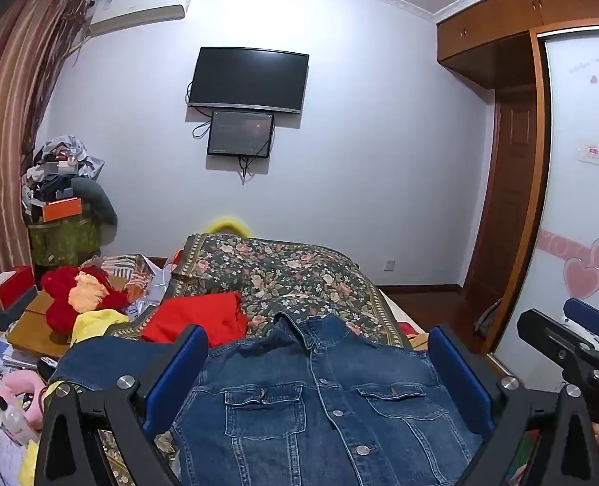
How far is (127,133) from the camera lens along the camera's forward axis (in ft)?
4.687

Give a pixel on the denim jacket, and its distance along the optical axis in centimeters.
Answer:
(317, 425), 29.8 centimeters

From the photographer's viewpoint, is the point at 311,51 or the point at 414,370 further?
the point at 311,51

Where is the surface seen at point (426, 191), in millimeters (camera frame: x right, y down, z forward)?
(1025, -432, 1938)

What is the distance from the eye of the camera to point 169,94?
1.418 metres

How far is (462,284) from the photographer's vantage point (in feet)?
7.327

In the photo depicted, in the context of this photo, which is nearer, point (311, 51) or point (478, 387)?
point (478, 387)

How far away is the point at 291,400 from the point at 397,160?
1867 mm

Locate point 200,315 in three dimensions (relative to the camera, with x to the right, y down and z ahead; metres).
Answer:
(-0.246, 0.174, 0.597)

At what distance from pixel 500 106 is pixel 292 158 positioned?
6.487 feet

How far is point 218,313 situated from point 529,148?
231.9cm

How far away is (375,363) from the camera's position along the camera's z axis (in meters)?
0.511

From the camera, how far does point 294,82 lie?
1477 millimetres

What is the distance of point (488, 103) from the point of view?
1.771 metres

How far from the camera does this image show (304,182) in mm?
1762

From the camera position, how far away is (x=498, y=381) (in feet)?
0.191

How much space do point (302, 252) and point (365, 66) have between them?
1.496m

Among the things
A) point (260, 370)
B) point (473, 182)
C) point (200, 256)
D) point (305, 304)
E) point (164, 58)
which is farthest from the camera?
point (473, 182)
